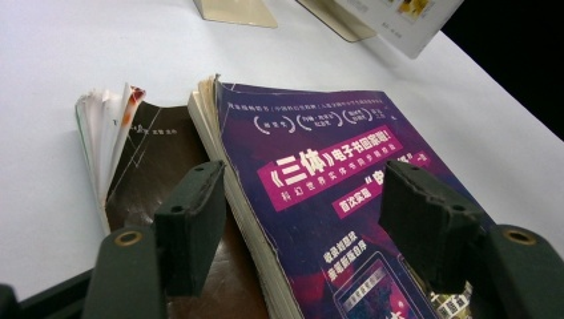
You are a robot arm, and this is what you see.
More than 20 cm between the camera and the point at <511, 205>?
Options: Yes | No
-> Yes
Which sits closer to the camera, the point at <341, 134> or the point at <31, 138>, in this frame?
Options: the point at <31, 138> | the point at <341, 134>
-> the point at <31, 138>
Which is more close to camera, the point at <233, 73> or the point at <194, 101>?
Options: the point at <194, 101> | the point at <233, 73>
-> the point at <194, 101>
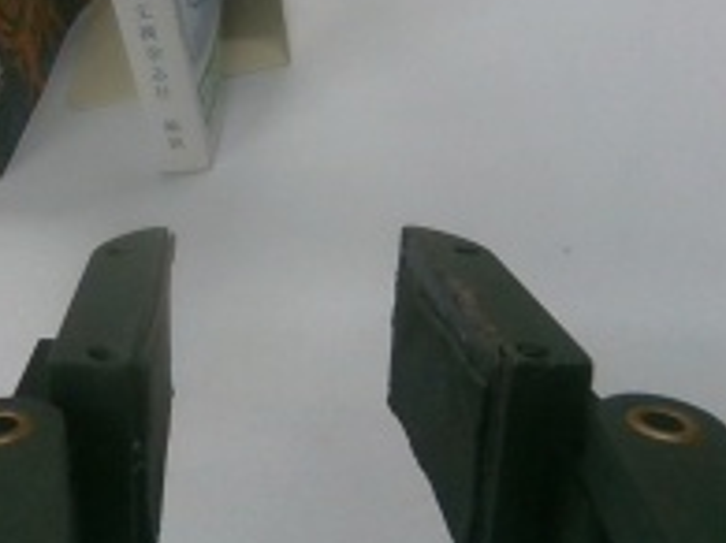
More than 38 cm between the camera and the point at <340, 481>?
Options: Yes | No
-> No
Which sits closer to the camera, the point at <202, 340> or the point at <206, 184>, in this frame?
Options: the point at <206, 184> | the point at <202, 340>
-> the point at <202, 340>
Which is more close to camera, the point at <642, 314> or the point at <61, 373>?
Options: the point at <61, 373> | the point at <642, 314>
-> the point at <61, 373>
